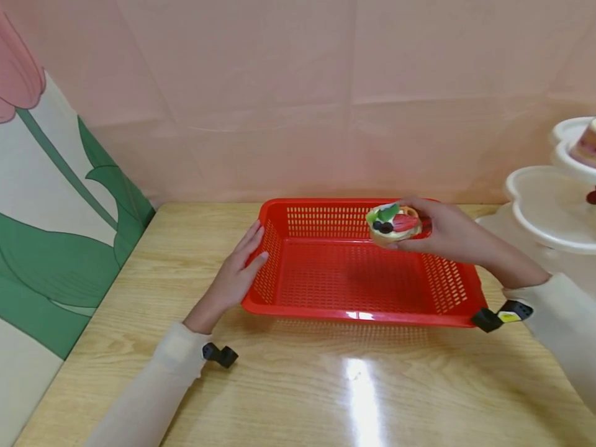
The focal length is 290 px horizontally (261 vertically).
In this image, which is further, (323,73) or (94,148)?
(94,148)

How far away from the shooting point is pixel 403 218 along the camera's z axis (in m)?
0.42

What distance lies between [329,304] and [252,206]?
35.0 cm

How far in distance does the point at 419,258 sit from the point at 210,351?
429 millimetres

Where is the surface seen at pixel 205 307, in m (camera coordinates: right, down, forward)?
(-0.131, 0.133, 0.410)

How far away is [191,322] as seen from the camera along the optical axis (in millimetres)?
405

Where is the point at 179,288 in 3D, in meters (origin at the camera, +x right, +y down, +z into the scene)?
(-0.240, 0.145, 0.581)

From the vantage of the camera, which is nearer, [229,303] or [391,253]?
[229,303]

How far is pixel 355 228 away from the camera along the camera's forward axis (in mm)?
632

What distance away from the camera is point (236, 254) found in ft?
1.54

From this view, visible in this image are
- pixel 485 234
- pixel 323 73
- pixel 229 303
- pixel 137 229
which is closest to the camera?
pixel 485 234

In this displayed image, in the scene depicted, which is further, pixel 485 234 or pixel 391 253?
pixel 391 253

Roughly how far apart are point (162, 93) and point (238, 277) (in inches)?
14.76

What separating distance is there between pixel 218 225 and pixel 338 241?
0.940 ft

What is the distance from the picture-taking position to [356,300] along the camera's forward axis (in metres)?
0.53

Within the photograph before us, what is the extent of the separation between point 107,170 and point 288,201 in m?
0.38

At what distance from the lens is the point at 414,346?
1.572 ft

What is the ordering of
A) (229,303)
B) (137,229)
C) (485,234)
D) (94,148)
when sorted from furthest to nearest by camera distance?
(137,229) → (94,148) → (229,303) → (485,234)

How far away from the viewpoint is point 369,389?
435 millimetres

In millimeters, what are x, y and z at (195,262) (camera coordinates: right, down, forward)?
(-221, 93, 623)

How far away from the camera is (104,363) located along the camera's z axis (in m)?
0.48

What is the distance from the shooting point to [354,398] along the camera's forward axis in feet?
1.41

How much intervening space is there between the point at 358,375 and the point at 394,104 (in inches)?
19.26
